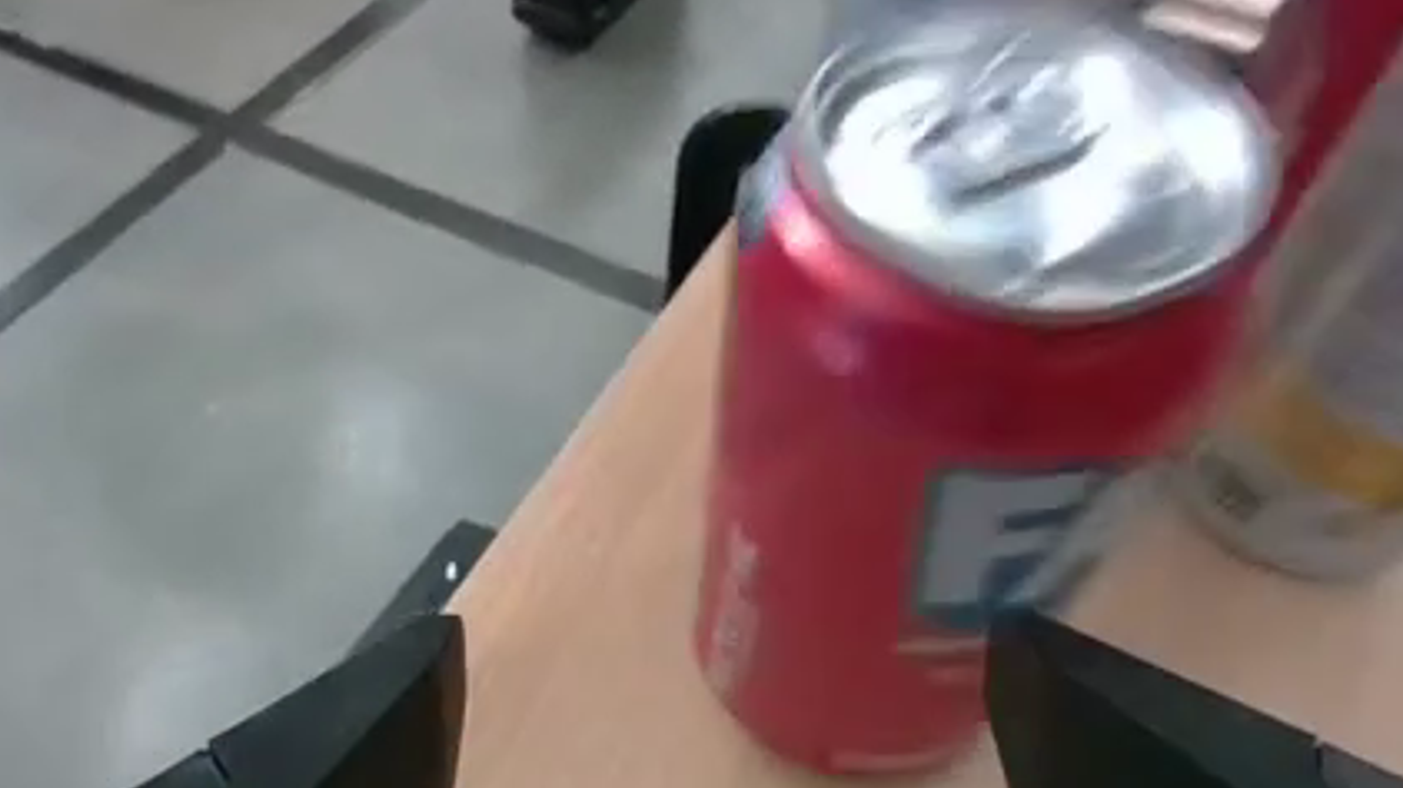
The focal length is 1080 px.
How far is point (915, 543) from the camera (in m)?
0.133
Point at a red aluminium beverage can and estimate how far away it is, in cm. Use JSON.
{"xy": [1005, 191], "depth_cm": 11.2}
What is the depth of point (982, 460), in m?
0.119
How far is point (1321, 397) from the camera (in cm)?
19.7
